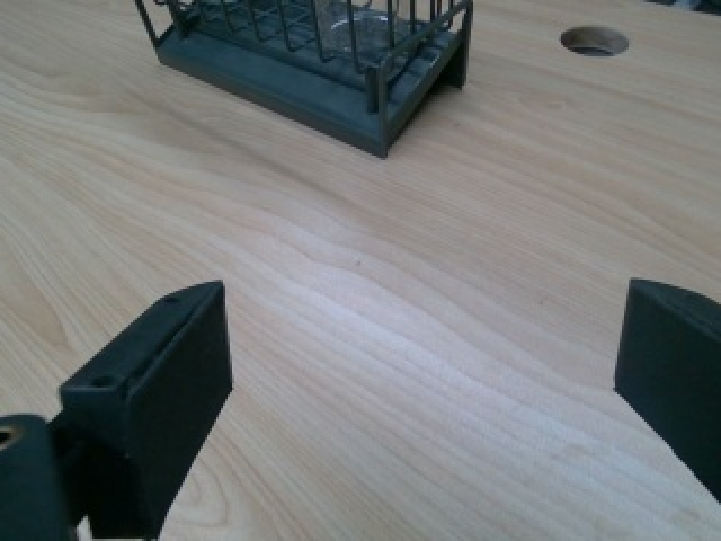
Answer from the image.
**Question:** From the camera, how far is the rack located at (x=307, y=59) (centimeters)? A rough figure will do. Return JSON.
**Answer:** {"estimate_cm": 32}

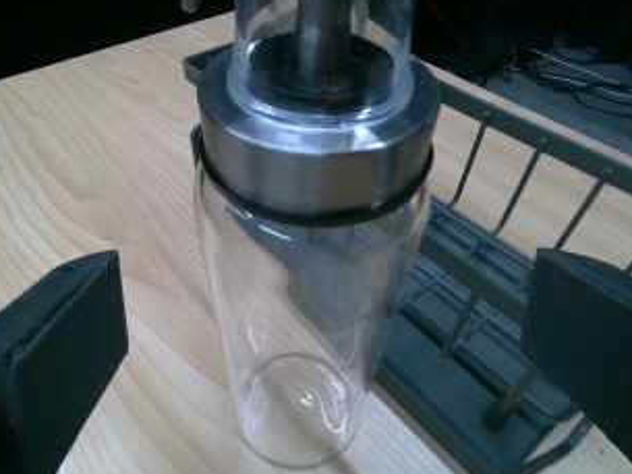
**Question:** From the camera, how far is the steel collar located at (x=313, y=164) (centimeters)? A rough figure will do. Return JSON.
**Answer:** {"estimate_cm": 8}

